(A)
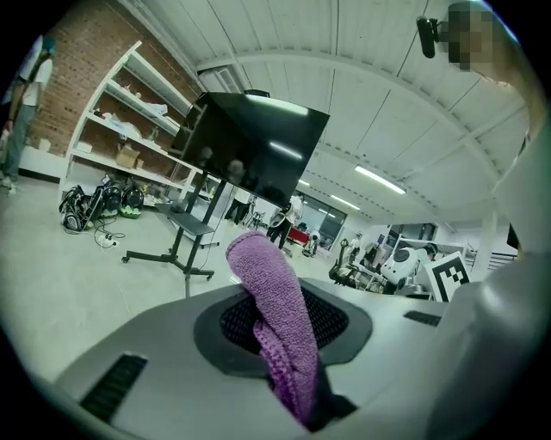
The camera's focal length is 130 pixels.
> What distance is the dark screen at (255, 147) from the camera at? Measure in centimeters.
around 79.0 centimeters
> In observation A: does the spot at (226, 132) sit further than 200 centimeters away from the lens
nope
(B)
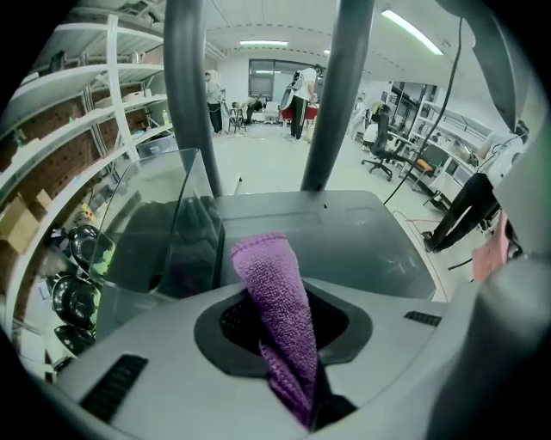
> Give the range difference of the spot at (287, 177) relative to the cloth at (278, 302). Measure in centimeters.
around 151.7 centimeters
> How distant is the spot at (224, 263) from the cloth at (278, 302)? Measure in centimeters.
around 8.5 centimeters
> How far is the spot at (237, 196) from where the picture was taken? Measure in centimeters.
around 20.3 centimeters
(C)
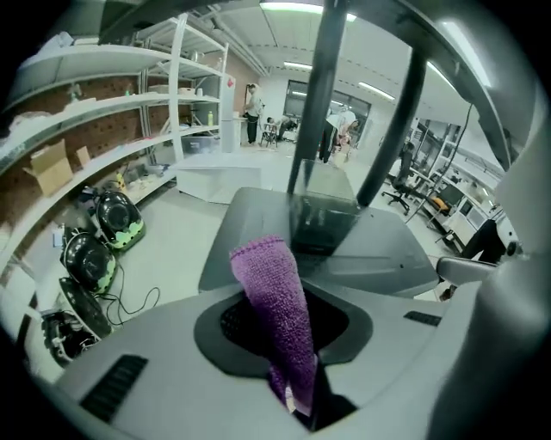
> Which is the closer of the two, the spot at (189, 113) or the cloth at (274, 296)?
the cloth at (274, 296)
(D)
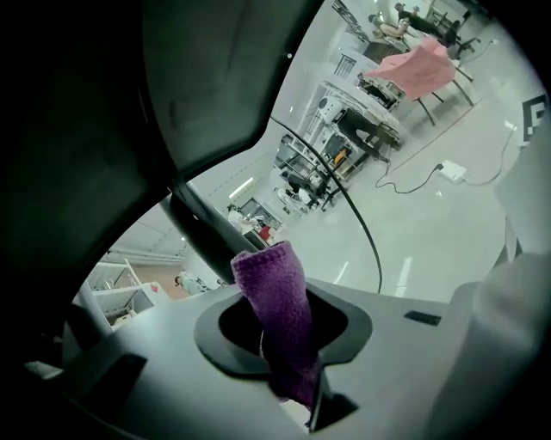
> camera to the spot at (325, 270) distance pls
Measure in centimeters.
around 100.2 centimeters
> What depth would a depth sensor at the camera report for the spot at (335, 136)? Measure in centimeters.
around 267.5 centimeters
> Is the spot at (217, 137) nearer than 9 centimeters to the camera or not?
nope
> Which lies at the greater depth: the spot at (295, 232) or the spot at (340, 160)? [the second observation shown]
the spot at (340, 160)
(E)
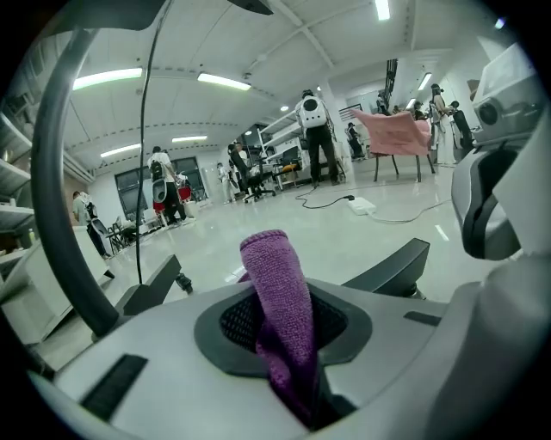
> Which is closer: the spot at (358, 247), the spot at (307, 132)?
the spot at (358, 247)
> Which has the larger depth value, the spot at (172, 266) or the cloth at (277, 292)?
the spot at (172, 266)
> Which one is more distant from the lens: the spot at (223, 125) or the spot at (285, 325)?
the spot at (223, 125)
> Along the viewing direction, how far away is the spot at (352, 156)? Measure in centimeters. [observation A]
around 257.9 centimeters
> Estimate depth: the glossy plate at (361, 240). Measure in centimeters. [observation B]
around 16.4 centimeters
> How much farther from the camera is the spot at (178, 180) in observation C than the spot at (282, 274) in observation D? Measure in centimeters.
106.3 centimeters
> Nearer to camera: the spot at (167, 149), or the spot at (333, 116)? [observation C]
the spot at (167, 149)
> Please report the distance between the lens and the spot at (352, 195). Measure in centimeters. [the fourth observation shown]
around 181.9 centimeters
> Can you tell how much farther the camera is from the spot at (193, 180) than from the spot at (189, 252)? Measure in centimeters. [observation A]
around 137.4 centimeters
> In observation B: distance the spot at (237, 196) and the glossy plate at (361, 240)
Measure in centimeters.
around 19.9 centimeters
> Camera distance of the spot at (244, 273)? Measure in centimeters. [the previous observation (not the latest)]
around 7.3 centimeters
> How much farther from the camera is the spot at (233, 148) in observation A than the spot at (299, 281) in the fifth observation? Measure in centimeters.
74.0 centimeters
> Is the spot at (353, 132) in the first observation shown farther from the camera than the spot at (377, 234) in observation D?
yep
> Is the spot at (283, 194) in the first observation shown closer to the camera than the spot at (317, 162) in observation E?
yep
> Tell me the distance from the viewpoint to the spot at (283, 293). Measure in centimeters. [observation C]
around 6.9 centimeters
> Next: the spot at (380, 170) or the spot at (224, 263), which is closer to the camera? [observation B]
the spot at (224, 263)
